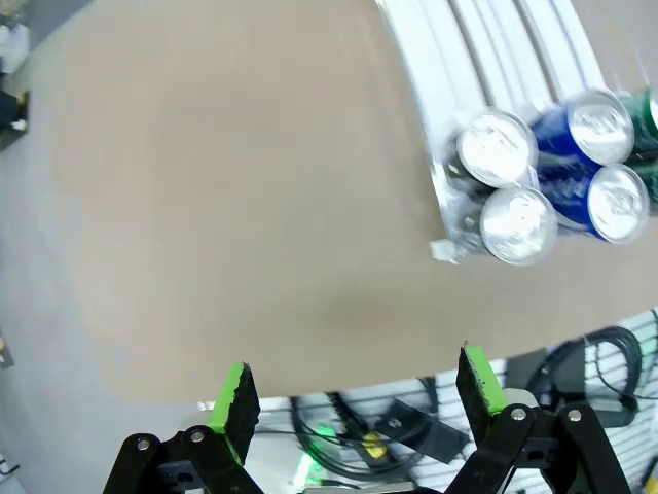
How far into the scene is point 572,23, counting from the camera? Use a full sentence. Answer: By my estimate, point 572,23 is 0.286 metres from the camera.
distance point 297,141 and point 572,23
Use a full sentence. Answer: The actual distance between point 297,141 and point 572,23 is close to 0.335 metres.
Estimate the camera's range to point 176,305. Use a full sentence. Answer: The distance between the lens and point 176,305 is 0.419 metres.
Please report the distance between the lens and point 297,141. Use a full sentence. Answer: The depth of point 297,141 is 0.366 metres.
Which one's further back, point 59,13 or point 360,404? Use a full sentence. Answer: Checking point 59,13 against point 360,404, the farther from the camera turns out to be point 59,13.
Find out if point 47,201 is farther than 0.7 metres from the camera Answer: yes
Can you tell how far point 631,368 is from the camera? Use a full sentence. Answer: Seen from the camera, point 631,368 lies at a depth of 0.451 metres.
